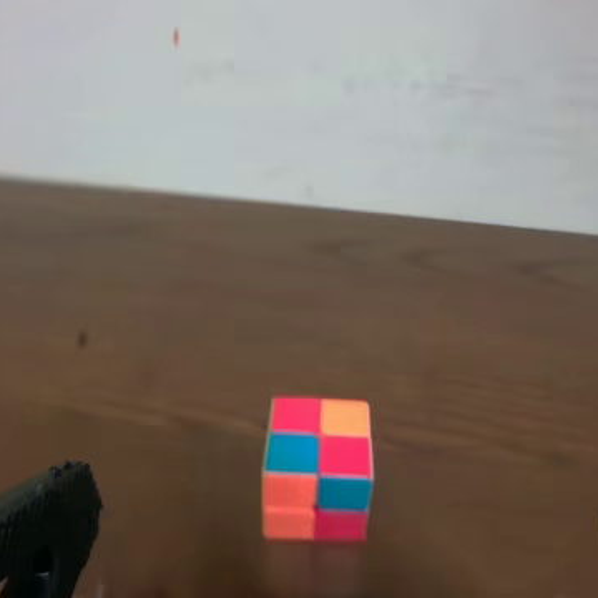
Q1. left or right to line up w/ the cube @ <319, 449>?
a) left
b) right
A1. a

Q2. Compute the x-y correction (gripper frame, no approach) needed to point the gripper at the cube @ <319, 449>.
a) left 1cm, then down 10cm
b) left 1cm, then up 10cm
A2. a

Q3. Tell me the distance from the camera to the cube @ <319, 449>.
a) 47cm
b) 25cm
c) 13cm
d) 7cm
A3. b

